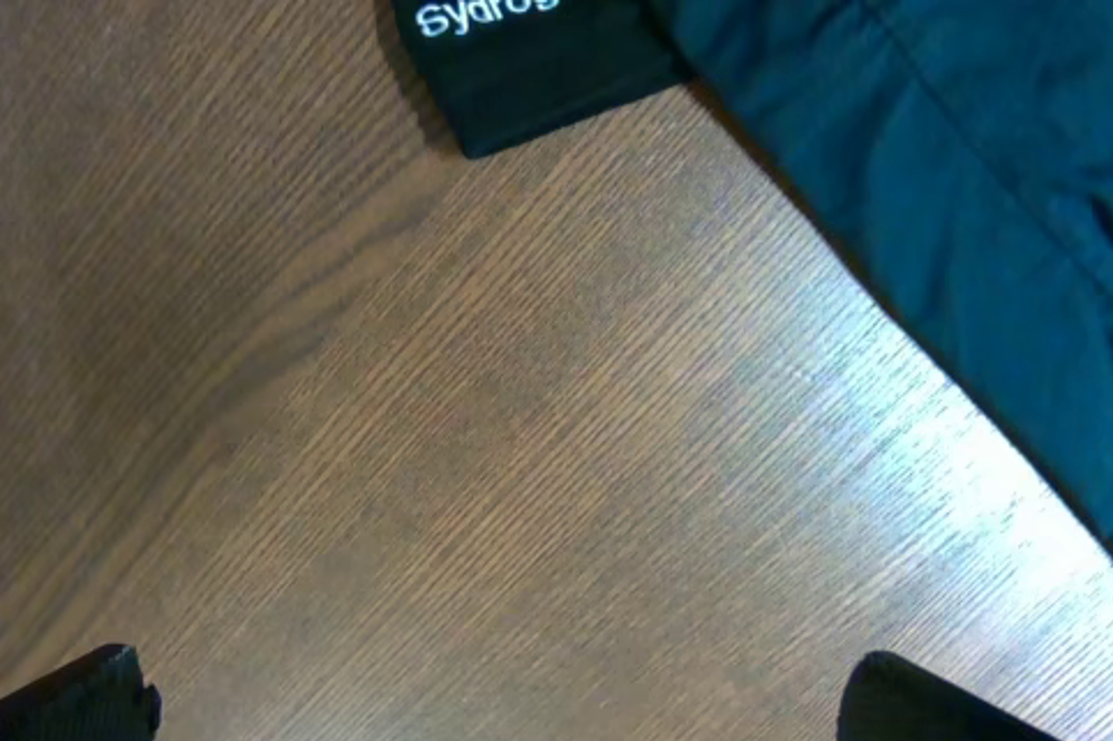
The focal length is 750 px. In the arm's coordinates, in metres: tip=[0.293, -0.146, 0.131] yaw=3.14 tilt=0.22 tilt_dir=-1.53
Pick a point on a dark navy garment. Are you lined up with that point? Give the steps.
Dark navy garment: at (996, 135)
Spot straight below the gripper: (501, 430)
Gap right in the picture ~ 0.141 m
Gap up in the picture ~ 0.087 m
Picture right, in the arm's axes = (cos(yaw), sin(yaw)) = (cos(3.14), sin(3.14)) = (-1.000, 0.002)
Picture up, in the arm's axes = (-sin(yaw), cos(yaw)) = (-0.002, -1.000)
Move = gap right * picture right + gap up * picture up = 0.141 * (-1.000, 0.002) + 0.087 * (-0.002, -1.000) = (-0.141, -0.087) m
Goal = tip + move = (0.293, -0.146) + (-0.141, -0.087) = (0.152, -0.233) m
Length of the move = sqrt((-0.141)**2 + (-0.087)**2) = 0.166 m
Lined up (within 0.02 m)? 0.166 >= 0.02, so no
